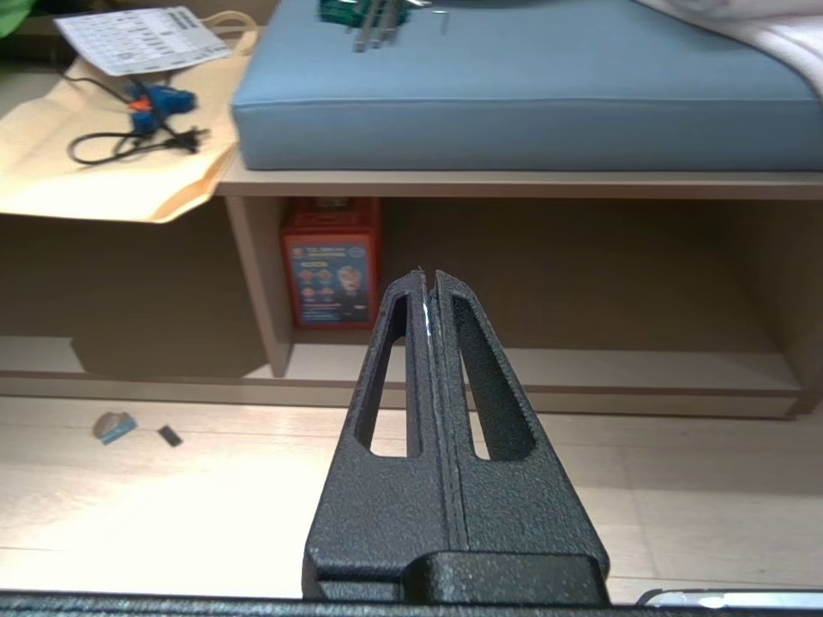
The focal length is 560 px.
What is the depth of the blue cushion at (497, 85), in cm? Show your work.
Real span ≈ 57.7 cm
Edges: (241, 85), (808, 85)
Span in the image = 808 − 241 = 567 px
Distance = focal length × real span / span in the image = 560 × 57.7 / 567 = 57.0 cm
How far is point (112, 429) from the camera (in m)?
0.89
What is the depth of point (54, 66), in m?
0.85
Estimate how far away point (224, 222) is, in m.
1.12
